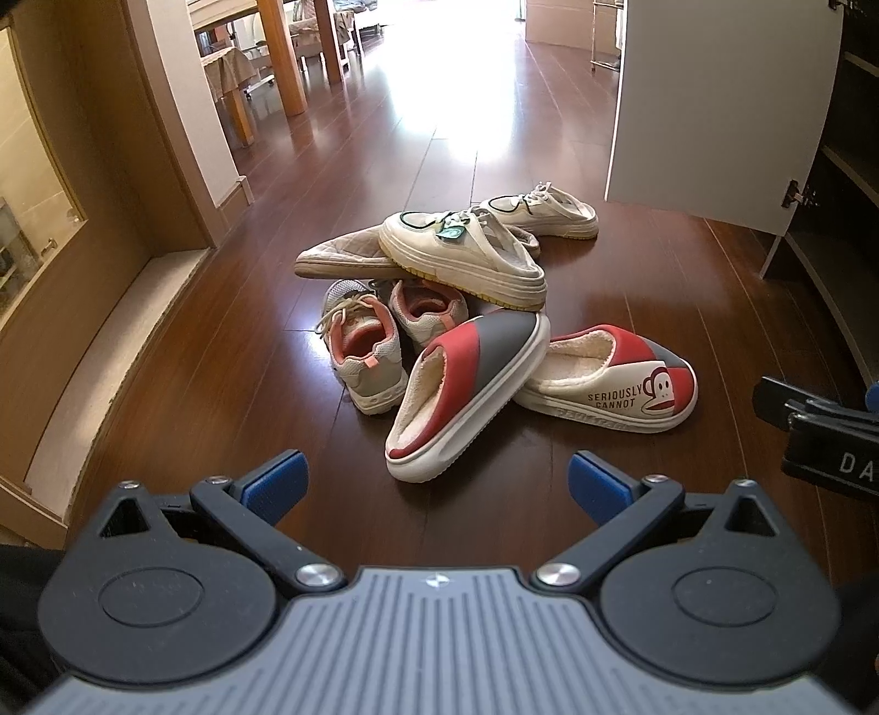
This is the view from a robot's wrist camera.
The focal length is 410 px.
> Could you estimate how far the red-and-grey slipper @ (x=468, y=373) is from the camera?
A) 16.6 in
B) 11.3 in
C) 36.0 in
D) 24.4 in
A
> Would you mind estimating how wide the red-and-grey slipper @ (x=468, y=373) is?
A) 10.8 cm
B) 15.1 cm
A
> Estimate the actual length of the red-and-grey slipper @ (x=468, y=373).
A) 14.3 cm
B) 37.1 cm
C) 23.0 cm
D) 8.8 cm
C
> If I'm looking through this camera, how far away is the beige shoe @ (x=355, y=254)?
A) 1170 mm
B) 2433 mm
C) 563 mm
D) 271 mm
C
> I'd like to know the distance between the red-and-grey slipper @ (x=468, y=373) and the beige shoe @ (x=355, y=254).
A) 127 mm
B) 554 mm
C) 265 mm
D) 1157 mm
C
